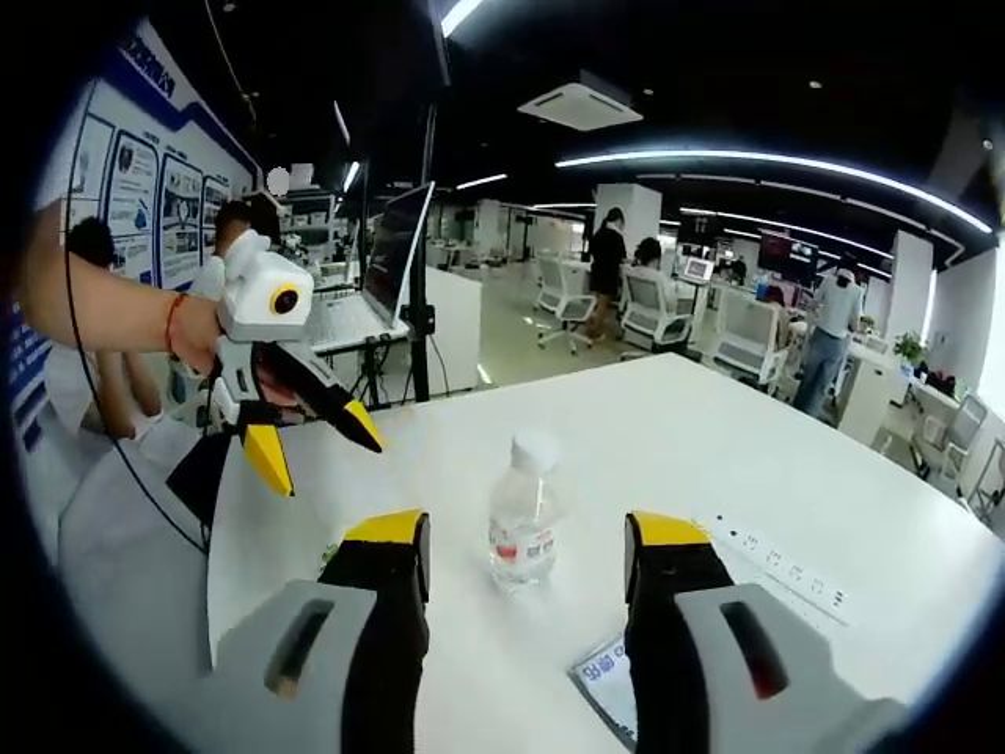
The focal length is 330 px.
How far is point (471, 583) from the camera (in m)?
0.271
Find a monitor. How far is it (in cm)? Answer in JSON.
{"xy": [399, 231], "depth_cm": 55.1}
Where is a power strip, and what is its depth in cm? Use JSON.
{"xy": [738, 538], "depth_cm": 31.6}
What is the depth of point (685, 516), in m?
0.365
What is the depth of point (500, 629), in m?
0.226
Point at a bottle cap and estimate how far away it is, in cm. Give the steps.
Pixel: (536, 448)
Opposite edges: (512, 448), (558, 457)
Size in pixels = sqrt((558 - 512)^2 + (457 - 448)^2) = 47 px
Physical size ≈ 3.1 cm
Distance = focal length * physical size / size in pixels = 330 * 3.1 / 47 = 21.8 cm
